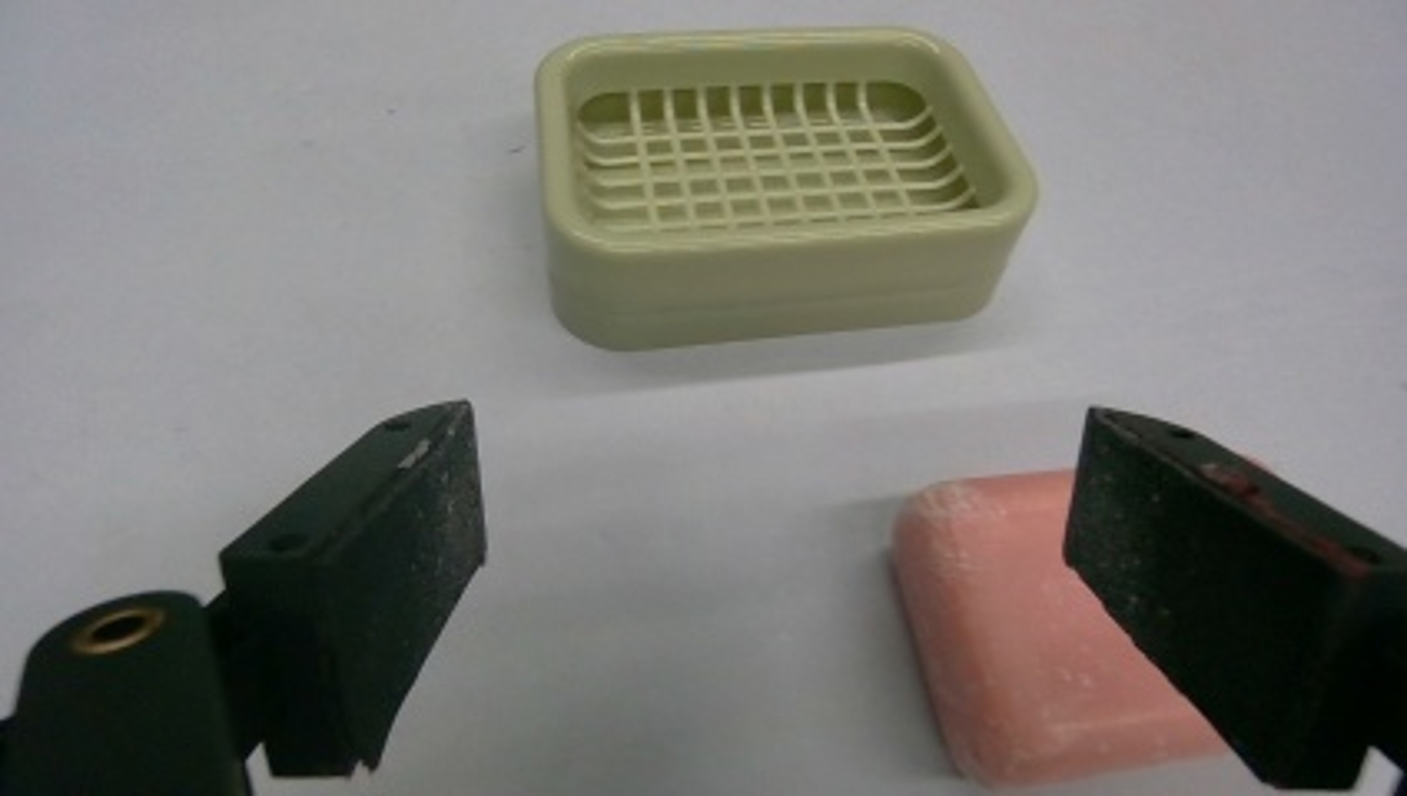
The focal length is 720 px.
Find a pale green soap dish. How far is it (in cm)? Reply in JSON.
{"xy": [788, 180], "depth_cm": 19.4}
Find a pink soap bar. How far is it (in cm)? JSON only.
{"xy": [1056, 708], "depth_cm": 11.7}
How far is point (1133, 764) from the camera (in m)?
0.117
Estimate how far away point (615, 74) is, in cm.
19.9
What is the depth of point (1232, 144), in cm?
24.5
